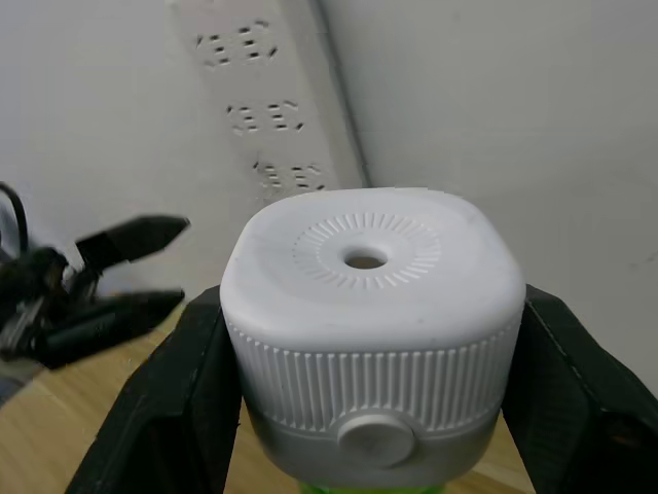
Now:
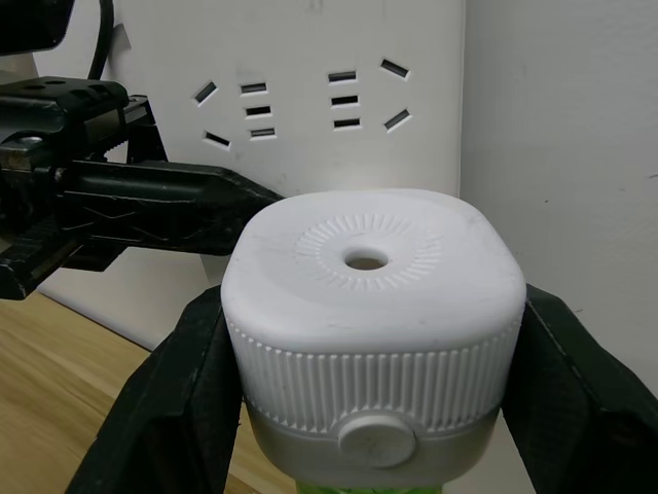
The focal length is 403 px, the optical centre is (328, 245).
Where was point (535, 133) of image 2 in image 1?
[444, 89]
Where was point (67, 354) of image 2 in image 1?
hidden
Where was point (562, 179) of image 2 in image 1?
[471, 115]
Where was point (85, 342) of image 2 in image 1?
hidden
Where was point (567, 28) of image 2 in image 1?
[438, 22]
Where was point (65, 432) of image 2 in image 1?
hidden
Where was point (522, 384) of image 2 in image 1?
on the gripper
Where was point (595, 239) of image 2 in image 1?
[507, 151]
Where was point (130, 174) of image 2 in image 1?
moved
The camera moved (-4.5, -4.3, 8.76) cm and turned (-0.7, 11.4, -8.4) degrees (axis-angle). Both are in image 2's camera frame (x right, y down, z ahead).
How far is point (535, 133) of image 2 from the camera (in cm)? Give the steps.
In image 1: (444, 89)
Lens distortion: small
Without the rotation = (444, 89) rotated by (0.7, -11.4, 8.4) degrees = (382, 102)
Shift in x = 382 - 535 = -153 px
Pixels from centre = 382 - 328 = 54 px
Depth = (focal length * move right - pixels from centre * move ahead) / shift = (403 * (-4.5) - 54 * 8.76) / (-153) = (-1813.5 - 473.04) / (-153) = -2286.54 / (-153) = 14.9 cm
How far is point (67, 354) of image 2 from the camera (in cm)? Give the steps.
In image 1: hidden, so can't triangulate
Estimated depth ≈ 40.7 cm
